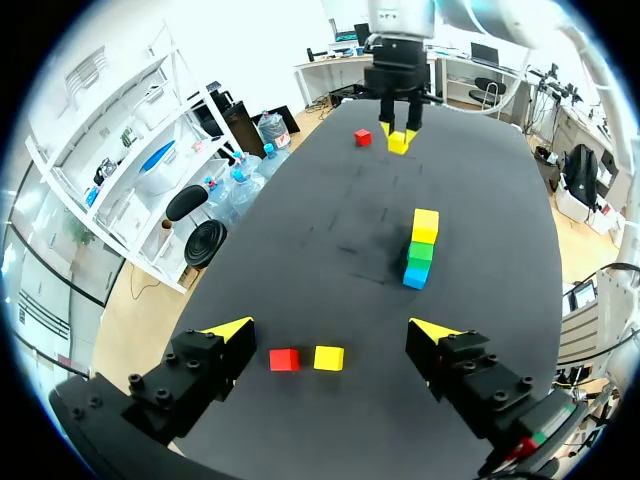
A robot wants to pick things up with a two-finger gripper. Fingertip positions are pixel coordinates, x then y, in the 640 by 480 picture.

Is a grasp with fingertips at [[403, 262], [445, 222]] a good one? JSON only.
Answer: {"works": true}

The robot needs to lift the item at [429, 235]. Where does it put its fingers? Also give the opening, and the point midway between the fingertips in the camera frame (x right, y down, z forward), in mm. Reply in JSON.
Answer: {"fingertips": [[402, 243], [440, 250]], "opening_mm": 51, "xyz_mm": [116, 3, 248]}

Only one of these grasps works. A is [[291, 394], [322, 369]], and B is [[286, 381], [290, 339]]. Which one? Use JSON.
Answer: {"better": "B", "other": "misses"}

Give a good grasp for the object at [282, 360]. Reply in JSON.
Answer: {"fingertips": [[284, 380], [290, 340]]}

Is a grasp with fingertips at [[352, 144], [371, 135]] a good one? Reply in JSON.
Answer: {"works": true}

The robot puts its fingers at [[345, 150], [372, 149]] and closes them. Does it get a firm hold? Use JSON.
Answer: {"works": false, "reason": "misses"}

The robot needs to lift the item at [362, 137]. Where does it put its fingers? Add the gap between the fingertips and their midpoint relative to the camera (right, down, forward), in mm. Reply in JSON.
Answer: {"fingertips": [[350, 141], [376, 140]], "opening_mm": 68, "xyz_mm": [86, -267, 489]}

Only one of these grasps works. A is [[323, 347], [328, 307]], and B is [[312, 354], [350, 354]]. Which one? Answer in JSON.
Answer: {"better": "B", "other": "finger_hits_object"}

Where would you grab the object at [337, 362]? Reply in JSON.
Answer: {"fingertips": [[311, 356], [351, 359]]}

